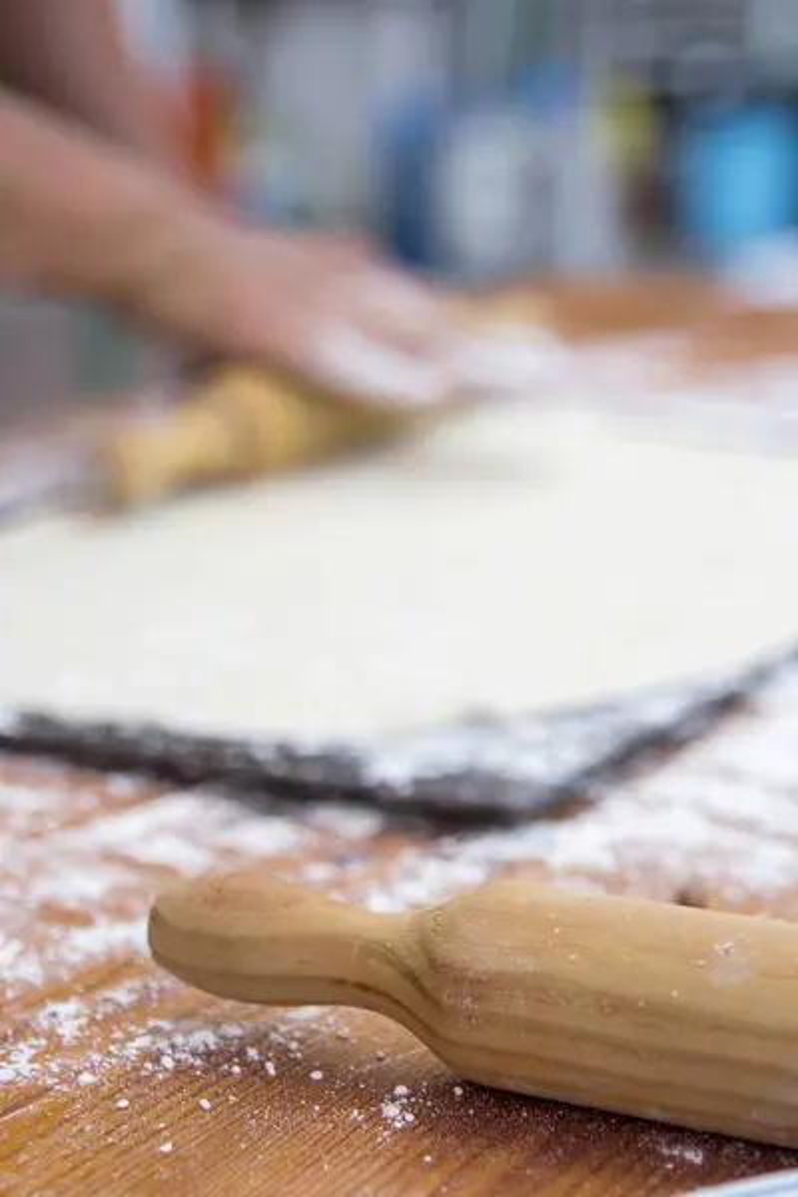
Measure the width of the wooden rolling pin in background at x=286, y=417 from the image. Answer: 0.06 m.
